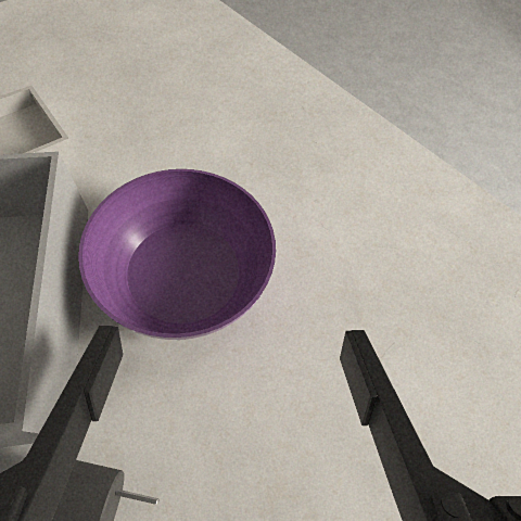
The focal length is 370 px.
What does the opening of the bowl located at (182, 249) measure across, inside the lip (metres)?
0.092
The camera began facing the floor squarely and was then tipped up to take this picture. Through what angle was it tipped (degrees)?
29
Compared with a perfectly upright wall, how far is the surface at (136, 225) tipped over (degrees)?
36
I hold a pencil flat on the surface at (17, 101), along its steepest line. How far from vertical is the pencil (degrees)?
0
